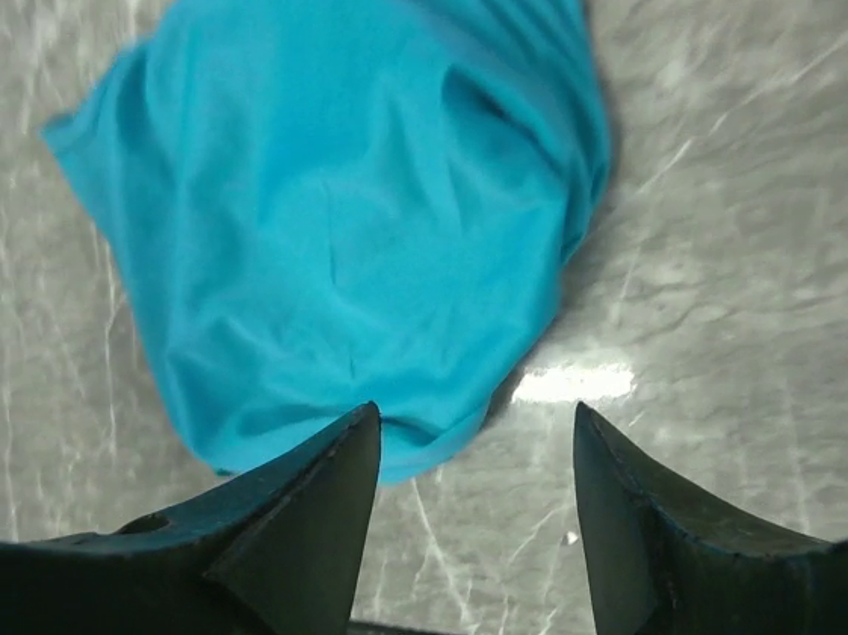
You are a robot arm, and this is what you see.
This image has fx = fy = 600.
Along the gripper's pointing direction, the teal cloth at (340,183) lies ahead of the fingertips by 6.1 inches.
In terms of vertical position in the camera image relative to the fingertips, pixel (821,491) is further down.
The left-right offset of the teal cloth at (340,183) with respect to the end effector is 2.7 inches to the left.
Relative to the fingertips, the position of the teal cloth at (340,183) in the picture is higher.
